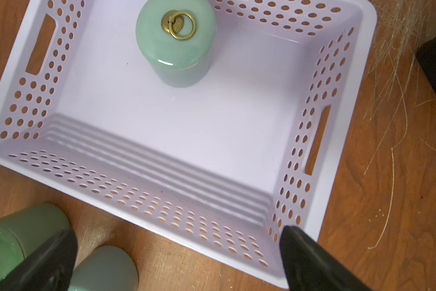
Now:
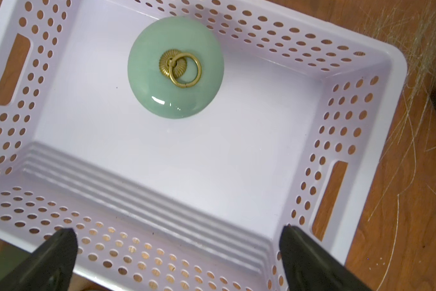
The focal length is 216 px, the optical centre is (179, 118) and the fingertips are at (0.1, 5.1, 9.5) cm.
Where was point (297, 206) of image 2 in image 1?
[292, 157]
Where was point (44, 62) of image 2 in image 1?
[66, 43]
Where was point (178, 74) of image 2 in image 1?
[176, 29]
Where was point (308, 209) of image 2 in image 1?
[301, 155]
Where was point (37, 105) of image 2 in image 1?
[60, 80]
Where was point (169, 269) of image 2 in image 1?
[176, 217]
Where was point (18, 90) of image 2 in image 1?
[45, 63]
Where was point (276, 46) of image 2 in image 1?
[265, 15]
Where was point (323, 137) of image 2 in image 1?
[313, 92]
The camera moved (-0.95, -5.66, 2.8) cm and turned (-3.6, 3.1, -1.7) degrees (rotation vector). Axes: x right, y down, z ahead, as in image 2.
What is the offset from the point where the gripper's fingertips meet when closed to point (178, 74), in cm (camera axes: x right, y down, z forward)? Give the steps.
Match in image 1: (176, 29)
Lens distortion: small, but non-square pixels can throw off triangulation
Depth by eye ~ 16.3 cm
Right of the camera ~ -0.1 cm
Down from the camera ~ -3.1 cm
From the fingertips = (right, down, depth) - fingertips = (-0.1, -3.1, 16.3) - (0.1, 5.1, 9.5) = (-0.2, -8.2, 6.8) cm
Between the fingers? no
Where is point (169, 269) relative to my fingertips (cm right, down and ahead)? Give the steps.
Match in image 1: (176, 217)
Lens distortion: small
Corrected for the turn = (176, 217) rotated by (3.6, -3.1, 1.7) degrees = (162, 201)
Shift in y = 201 - 269 = -68 px
Pixels from centre = 201 - 118 = 83 px
Depth = (focal length * move down - pixels from centre * move ahead) / shift = (216 * (-5.66) - 83 * 2.8) / (-68) = (-1222.56 - 232.4) / (-68) = -1454.96 / (-68) = 21.4 cm
Right of the camera ~ -1.0 cm
Down from the camera ~ 14.1 cm
From the fingertips = (right, down, depth) - fingertips = (-1.0, 14.1, 21.4) - (0.1, 5.1, 9.5) = (-1.1, 9.0, 11.9) cm
Between the fingers? no
